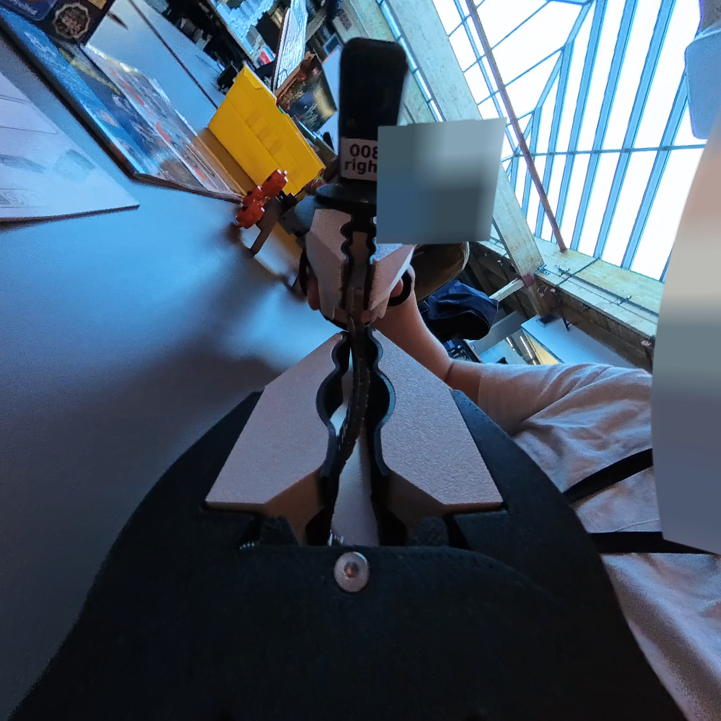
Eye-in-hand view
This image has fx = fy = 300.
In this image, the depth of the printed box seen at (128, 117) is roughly 27.2 centimeters.
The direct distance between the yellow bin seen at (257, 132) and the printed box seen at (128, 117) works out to 24.8 centimeters.
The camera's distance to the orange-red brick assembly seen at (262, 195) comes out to 35.6 centimeters.
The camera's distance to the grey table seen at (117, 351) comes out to 14.0 centimeters.
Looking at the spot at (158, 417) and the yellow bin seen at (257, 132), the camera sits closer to the spot at (158, 417).
